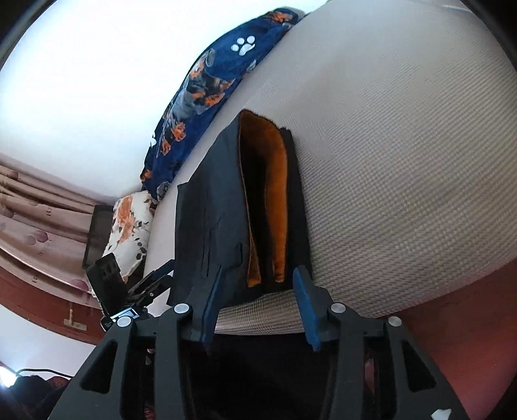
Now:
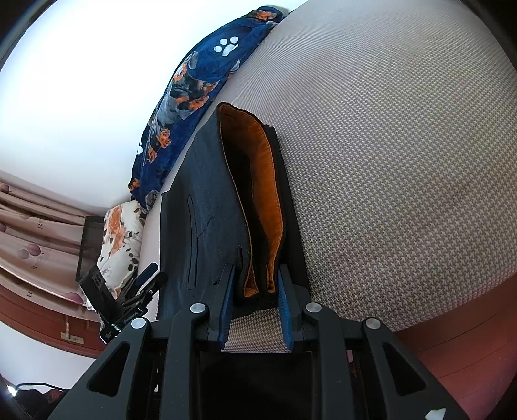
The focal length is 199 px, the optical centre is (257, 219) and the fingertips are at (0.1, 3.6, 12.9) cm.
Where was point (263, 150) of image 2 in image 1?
[279, 153]
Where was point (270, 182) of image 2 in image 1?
[282, 184]
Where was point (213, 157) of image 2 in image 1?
[230, 159]
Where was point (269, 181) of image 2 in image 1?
[281, 183]
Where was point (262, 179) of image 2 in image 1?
[275, 181]
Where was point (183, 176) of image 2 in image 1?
[201, 173]
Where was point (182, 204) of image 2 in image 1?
[198, 200]
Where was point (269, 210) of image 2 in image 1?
[277, 209]
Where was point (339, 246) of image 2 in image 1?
[341, 237]
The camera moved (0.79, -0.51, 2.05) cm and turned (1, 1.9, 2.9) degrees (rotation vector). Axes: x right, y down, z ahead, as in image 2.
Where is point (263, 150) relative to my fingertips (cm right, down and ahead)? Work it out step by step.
Same point in image 1: (279, 153)
Lens distortion: small
Corrected for the turn = (279, 153) rotated by (-1, -1.9, -2.9) degrees = (269, 156)
Parallax in x = 269 - 263 = 6 px, too small to triangulate
Depth: about 17.1 cm
Right of the camera: about 0.5 cm
Down from the camera: about -6.2 cm
From the fingertips = (right, down, depth) - fingertips = (0.5, -6.2, 17.1) - (0.1, 3.6, 12.9) = (0.4, -9.8, 4.2) cm
Would closing now pinch that exact spot? no
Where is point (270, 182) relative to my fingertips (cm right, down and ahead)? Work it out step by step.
Same point in image 1: (282, 184)
Lens distortion: small
Corrected for the turn = (282, 184) rotated by (-1, -1.9, -2.9) degrees = (274, 187)
Parallax in y = 187 - 182 = 5 px, too small to triangulate
Depth: about 15.7 cm
Right of the camera = (x - centre x) * depth / focal length = (270 - 257) * 15.7 / 199 = 1.0 cm
Down from the camera = (y - centre y) * depth / focal length = (182 - 219) * 15.7 / 199 = -2.9 cm
From the fingertips = (right, down, depth) - fingertips = (1.0, -2.9, 15.7) - (0.1, 3.6, 12.9) = (0.9, -6.5, 2.8) cm
Would closing now pinch that exact spot? no
